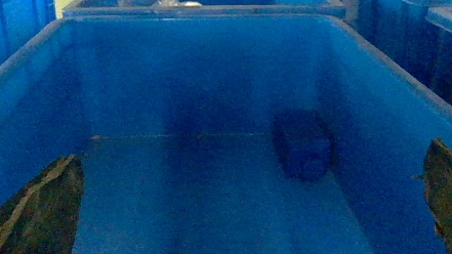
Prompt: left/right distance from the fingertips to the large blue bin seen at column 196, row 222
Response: left: 23 mm

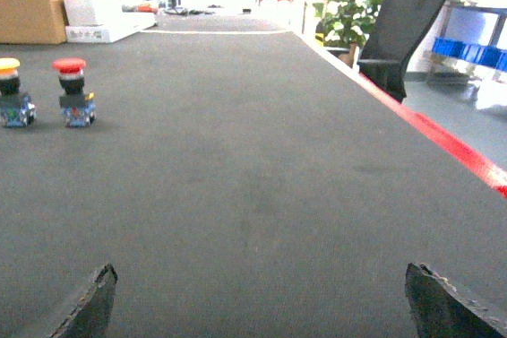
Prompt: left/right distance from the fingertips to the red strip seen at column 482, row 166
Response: right: 260 mm

